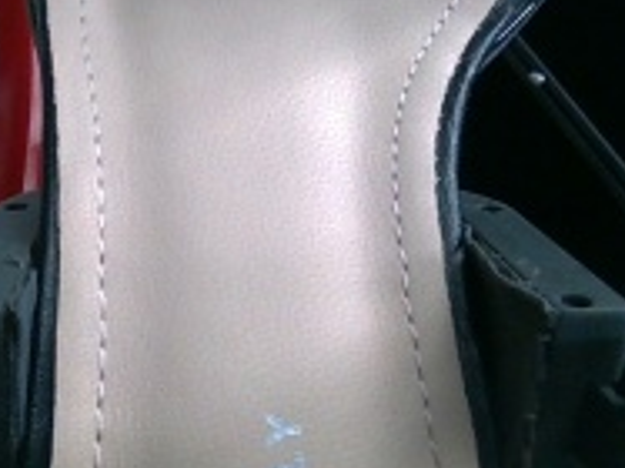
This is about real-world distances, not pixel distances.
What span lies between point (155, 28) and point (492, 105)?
1.22 meters

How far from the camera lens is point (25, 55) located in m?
0.18

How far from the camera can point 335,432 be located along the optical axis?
0.09m

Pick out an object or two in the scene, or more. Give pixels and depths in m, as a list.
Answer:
- shoe (245, 269): 0.091 m

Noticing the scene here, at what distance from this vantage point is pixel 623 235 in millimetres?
1177

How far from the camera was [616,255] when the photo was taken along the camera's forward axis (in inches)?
46.70

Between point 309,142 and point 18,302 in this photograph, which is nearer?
point 18,302

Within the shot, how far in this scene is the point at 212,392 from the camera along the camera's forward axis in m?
0.09

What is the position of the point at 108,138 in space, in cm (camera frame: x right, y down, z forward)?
(-2.7, -1.3, 9.4)

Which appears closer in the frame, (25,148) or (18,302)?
(18,302)

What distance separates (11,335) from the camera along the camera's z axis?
7.5 cm

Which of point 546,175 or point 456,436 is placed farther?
point 546,175

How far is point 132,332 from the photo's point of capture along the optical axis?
3.40 inches

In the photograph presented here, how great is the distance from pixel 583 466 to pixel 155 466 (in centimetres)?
4.7

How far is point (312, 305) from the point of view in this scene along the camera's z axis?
0.298 ft

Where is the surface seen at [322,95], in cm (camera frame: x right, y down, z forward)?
(0.1, -1.9, 10.1)

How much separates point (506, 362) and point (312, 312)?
2.3 centimetres
